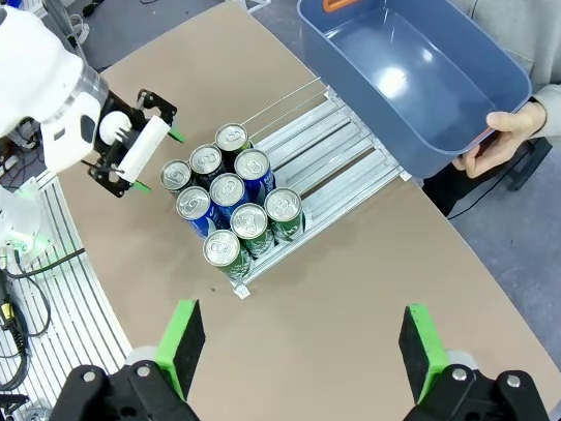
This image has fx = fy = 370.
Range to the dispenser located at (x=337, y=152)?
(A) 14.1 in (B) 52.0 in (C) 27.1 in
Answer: C
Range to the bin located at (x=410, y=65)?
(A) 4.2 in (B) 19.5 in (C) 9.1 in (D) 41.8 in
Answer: B
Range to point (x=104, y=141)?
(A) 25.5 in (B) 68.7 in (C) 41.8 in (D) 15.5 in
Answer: D
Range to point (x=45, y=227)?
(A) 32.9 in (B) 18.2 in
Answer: A
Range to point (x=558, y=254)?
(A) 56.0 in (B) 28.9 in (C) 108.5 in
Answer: A
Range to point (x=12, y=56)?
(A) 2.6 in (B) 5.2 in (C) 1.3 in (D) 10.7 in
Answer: D
